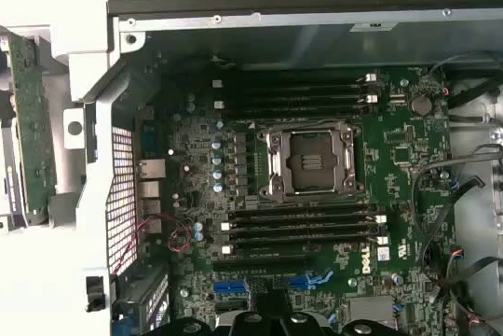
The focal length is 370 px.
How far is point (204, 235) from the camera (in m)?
0.356
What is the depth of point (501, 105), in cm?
37.8
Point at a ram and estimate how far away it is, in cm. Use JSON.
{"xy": [30, 125], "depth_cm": 31.0}
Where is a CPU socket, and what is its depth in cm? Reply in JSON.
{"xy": [314, 161], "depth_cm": 35.9}
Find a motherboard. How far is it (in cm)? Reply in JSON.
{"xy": [391, 165], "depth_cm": 36.4}
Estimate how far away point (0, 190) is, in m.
0.345
